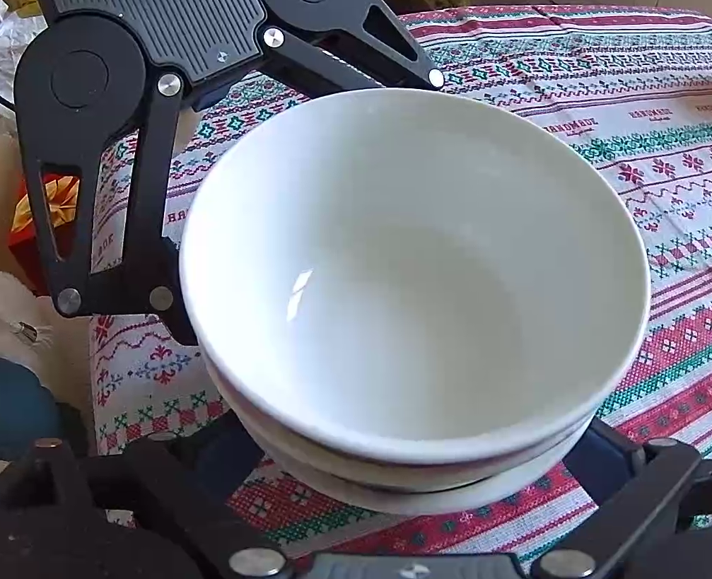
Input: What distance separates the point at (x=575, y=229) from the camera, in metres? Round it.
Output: 0.13 metres
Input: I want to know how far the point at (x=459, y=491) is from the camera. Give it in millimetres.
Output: 94 millimetres
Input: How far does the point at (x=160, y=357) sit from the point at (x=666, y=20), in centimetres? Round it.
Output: 51 centimetres
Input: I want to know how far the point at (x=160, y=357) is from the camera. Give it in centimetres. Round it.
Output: 20 centimetres
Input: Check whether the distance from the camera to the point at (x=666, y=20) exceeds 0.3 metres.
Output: yes
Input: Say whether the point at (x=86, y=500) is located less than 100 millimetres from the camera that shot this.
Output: yes
